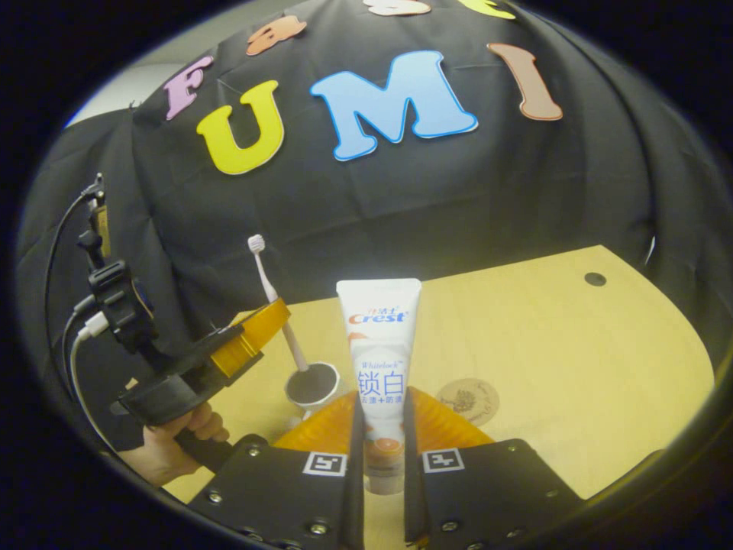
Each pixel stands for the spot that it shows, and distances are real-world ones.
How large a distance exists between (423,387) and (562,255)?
531mm

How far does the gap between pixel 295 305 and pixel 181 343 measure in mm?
527

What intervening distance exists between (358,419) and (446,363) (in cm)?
29.1

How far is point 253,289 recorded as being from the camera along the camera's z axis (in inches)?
29.27

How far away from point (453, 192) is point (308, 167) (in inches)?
14.76

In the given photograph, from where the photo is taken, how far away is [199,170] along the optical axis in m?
0.581

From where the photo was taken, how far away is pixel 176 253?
70.1 cm

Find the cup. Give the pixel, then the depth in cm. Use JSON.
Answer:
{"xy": [312, 384], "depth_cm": 28.6}

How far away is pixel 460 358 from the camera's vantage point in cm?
35.3

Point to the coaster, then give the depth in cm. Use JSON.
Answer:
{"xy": [466, 399], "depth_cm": 27.7}

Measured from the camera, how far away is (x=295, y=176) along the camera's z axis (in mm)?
596

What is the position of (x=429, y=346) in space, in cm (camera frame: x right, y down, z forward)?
(10.9, 14.1, 40.1)

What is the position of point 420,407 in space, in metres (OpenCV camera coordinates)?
(0.028, 0.079, 0.110)

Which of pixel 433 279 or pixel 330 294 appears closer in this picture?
pixel 433 279

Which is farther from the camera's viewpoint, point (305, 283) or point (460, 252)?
point (305, 283)

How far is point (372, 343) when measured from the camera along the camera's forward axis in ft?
0.364

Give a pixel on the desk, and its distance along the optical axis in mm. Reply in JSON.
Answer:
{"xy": [563, 344], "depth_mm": 288}

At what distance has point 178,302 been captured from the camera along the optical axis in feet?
2.212

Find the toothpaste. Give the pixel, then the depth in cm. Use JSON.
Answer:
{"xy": [380, 360], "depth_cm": 11.2}

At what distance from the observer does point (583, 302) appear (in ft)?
1.114

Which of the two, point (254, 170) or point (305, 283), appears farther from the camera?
point (305, 283)
